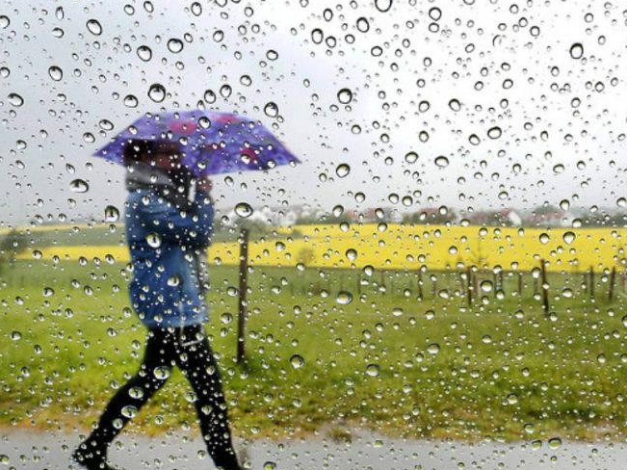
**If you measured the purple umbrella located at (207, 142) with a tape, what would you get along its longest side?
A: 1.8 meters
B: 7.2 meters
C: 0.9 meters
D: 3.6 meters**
C

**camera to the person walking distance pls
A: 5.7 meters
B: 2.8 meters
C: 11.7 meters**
B

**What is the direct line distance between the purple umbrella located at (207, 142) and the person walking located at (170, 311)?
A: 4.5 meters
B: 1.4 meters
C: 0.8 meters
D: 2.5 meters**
C

